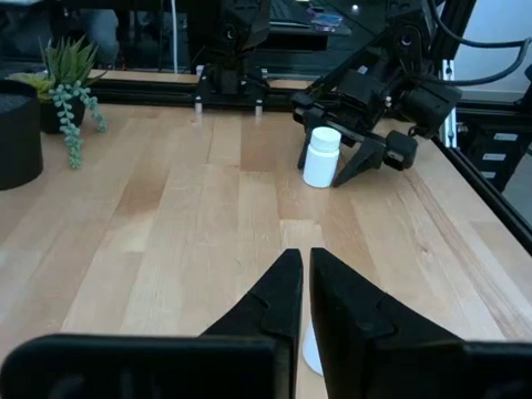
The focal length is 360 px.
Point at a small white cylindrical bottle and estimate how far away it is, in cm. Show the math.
Location: (323, 149)
Edge pixels: (315, 186), (328, 127)
Size in pixels = √((328 − 315)² + (186 − 127)²) = 60 px
Real size ≈ 7.5 cm
Depth = focal length × real size ÷ size in pixels = 360 × 7.5 ÷ 60 = 45.0 cm
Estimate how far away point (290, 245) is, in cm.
37.8
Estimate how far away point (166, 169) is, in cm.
47.6
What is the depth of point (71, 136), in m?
0.490
